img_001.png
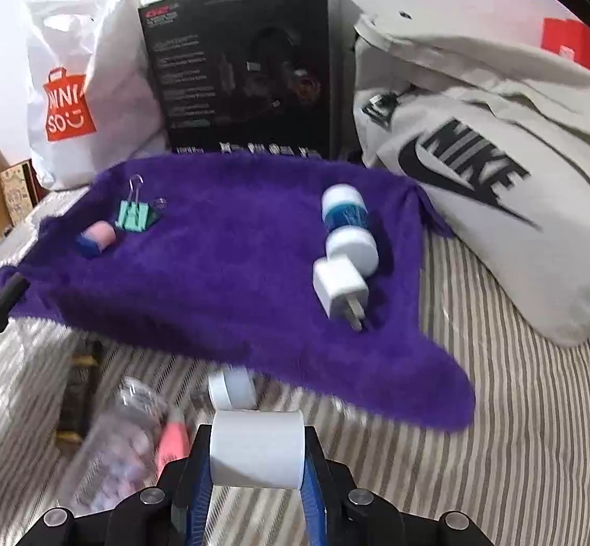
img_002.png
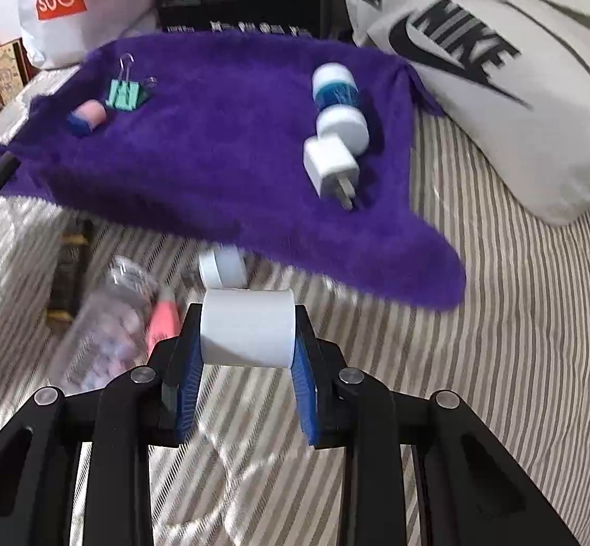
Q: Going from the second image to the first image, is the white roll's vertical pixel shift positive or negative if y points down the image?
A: Positive
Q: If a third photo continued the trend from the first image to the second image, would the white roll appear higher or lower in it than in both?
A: Higher
